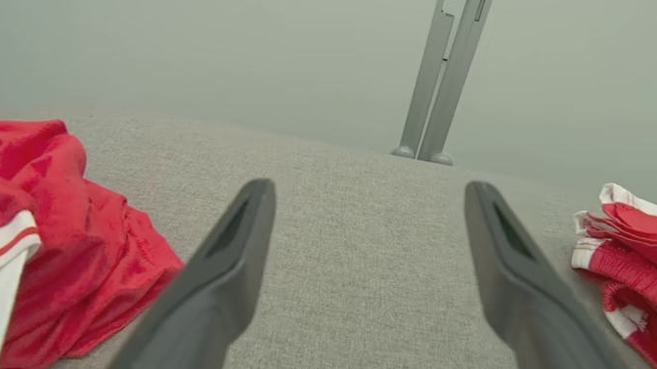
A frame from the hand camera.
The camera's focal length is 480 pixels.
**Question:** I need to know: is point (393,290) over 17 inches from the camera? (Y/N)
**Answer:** N

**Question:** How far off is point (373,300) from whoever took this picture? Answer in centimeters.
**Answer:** 29.2 centimeters

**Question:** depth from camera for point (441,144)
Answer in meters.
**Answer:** 0.808 meters

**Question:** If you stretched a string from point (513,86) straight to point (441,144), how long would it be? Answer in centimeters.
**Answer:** 15.0 centimeters

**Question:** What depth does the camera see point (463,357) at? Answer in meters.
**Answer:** 0.265 meters

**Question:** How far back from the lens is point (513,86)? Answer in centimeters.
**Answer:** 74.6 centimeters

